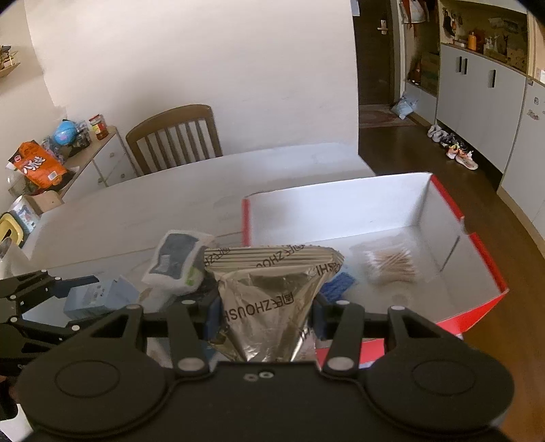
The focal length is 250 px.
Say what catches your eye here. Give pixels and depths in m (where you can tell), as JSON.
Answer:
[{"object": "red box", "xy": [477, 306]}, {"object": "white packet", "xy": [177, 262], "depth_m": 0.355}]

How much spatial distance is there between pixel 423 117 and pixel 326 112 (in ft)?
4.62

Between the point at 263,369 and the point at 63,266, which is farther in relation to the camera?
the point at 63,266

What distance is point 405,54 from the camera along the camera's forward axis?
1.64m

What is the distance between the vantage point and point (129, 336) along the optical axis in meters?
0.07

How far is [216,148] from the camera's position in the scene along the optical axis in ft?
3.58

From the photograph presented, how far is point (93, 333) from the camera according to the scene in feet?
0.21

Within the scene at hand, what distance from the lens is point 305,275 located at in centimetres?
12.2

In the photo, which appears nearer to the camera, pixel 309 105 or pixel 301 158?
pixel 301 158

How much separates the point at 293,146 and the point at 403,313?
0.58 meters

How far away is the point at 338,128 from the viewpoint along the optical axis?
1.22m

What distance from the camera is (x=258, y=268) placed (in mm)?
126

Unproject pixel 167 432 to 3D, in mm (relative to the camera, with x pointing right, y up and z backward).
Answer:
(-19, -37, -33)

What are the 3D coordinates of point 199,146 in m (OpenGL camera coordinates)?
(-0.344, 0.431, -1.145)

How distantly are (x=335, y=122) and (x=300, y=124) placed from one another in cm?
19.1

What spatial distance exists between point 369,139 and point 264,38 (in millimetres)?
1403

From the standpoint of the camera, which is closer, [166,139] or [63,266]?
[63,266]

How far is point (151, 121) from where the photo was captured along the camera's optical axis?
38.18 inches
